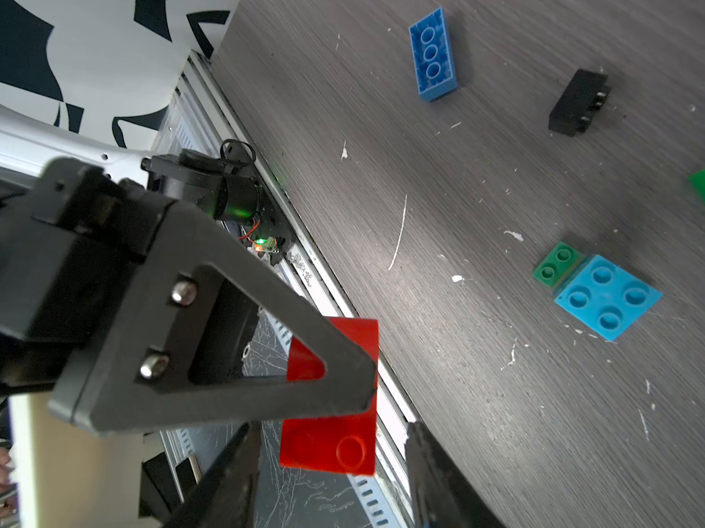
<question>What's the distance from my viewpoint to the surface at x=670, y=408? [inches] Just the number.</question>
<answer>8.7</answer>
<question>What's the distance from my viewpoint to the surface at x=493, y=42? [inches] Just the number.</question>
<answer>10.8</answer>
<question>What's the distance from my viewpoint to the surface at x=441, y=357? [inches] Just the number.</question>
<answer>12.2</answer>
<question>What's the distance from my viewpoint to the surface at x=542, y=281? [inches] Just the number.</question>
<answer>9.7</answer>
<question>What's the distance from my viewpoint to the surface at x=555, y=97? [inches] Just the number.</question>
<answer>9.9</answer>
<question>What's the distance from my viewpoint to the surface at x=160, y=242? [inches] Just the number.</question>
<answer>3.7</answer>
